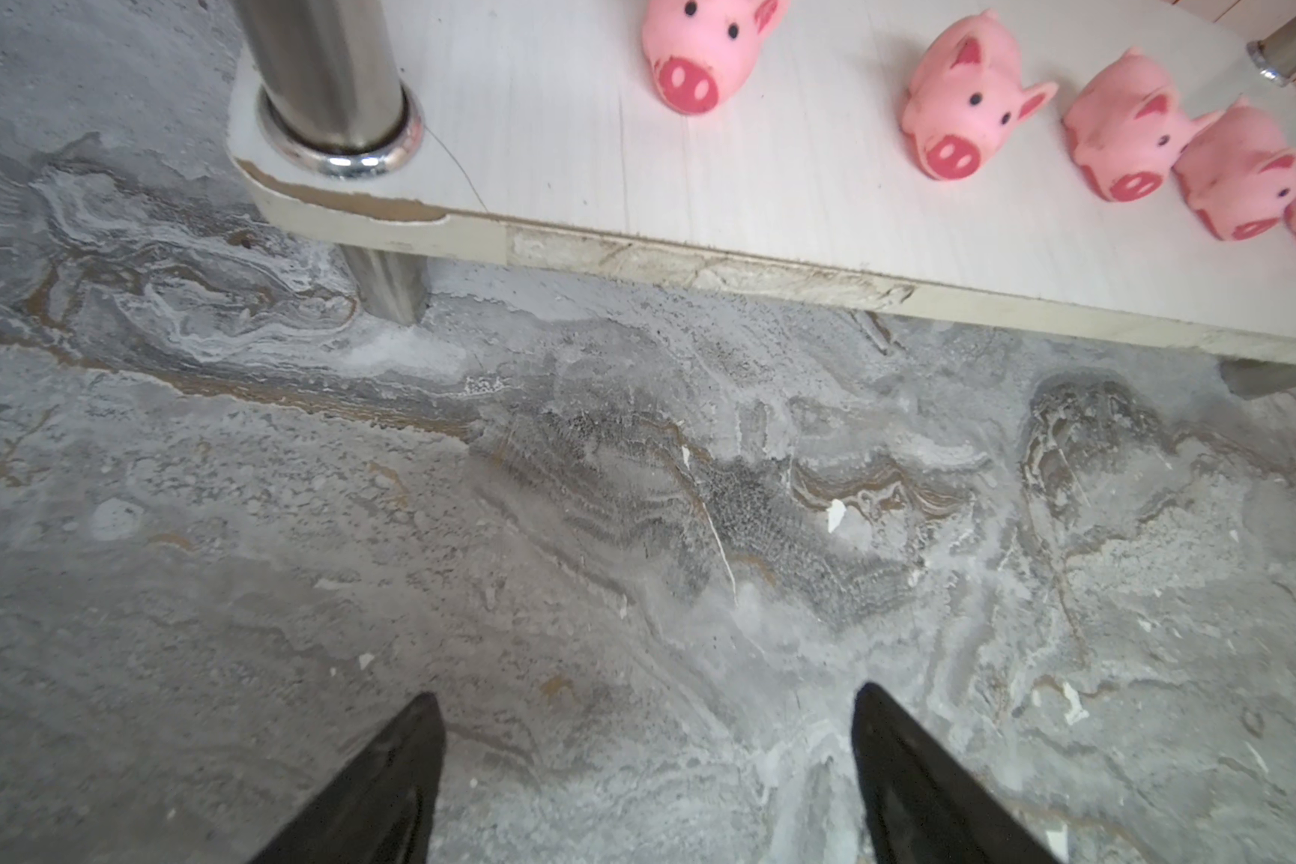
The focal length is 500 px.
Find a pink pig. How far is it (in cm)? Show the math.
Location: (715, 7)
Edge pixels: (642, 39), (762, 39)
Span in the image = 762 − 642 = 120 px
True span ≈ 3.0 cm
Distance = focal length × true span ÷ span in the image = 500 × 3.0 ÷ 120 = 12.5 cm
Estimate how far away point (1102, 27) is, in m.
0.234
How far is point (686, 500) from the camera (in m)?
0.173
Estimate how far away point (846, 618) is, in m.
0.177
